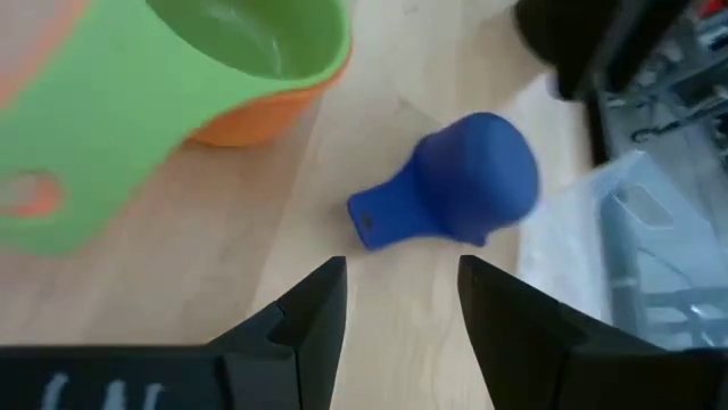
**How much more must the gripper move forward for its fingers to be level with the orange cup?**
Roughly 4 cm.

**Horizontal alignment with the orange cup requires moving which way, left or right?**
My answer: left.

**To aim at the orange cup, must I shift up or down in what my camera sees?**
The gripper should go up.

